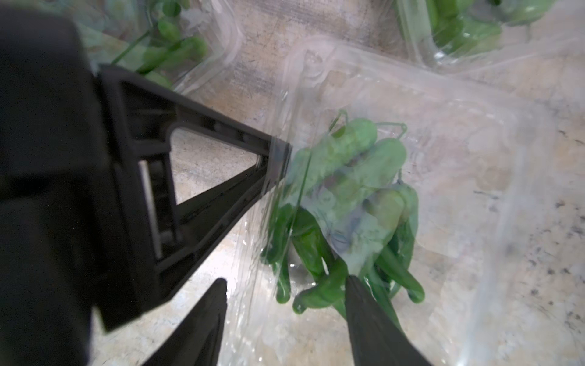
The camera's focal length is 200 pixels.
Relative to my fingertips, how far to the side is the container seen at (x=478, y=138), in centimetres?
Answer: Right: 15.4 cm
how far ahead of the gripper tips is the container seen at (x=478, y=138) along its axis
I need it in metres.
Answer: 0.098 m
